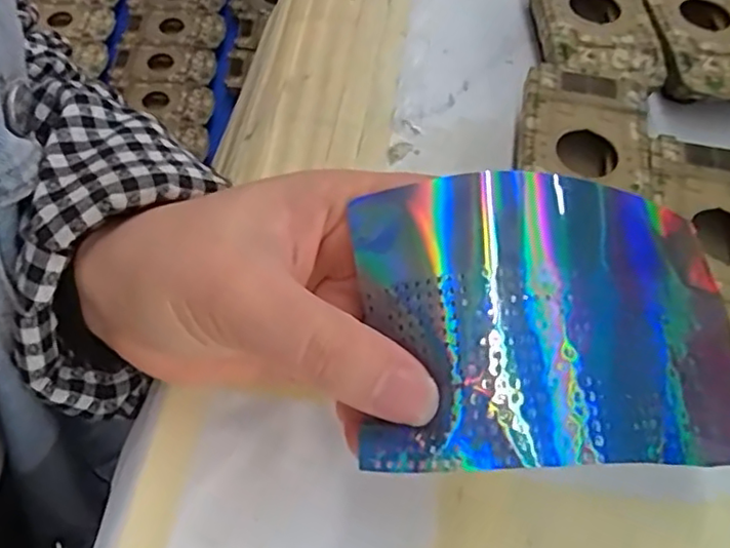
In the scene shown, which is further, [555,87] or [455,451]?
[555,87]

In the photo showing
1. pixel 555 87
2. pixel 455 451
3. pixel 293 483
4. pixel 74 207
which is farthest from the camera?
pixel 555 87

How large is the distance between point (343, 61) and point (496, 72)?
0.250 feet

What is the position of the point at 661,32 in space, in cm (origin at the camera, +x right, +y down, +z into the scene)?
(14.0, -11.4, 30.4)

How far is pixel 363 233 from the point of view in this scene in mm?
185

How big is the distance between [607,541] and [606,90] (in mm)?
178

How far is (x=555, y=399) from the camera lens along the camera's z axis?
0.155 metres

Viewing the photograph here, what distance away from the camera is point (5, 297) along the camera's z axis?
20.8cm

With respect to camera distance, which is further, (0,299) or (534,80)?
(534,80)

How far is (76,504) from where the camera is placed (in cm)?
28.5

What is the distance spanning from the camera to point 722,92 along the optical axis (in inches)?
11.42

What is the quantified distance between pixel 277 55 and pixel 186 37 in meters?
0.376

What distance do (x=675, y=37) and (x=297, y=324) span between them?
9.90 inches

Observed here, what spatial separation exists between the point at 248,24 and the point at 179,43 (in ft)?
0.237

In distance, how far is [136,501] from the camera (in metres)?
0.202

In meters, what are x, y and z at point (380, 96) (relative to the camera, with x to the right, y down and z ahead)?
(0.007, -0.083, 0.300)

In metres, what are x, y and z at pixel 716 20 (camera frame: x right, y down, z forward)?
(0.169, -0.122, 0.312)

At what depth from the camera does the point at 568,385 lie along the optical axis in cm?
15.6

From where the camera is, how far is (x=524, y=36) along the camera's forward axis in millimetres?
337

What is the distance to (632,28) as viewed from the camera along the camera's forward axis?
30.1cm

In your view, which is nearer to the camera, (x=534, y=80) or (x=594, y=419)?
(x=594, y=419)

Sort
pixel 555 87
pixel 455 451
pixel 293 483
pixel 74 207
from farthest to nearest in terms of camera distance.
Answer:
pixel 555 87 → pixel 293 483 → pixel 74 207 → pixel 455 451

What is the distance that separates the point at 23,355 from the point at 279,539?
0.098 metres
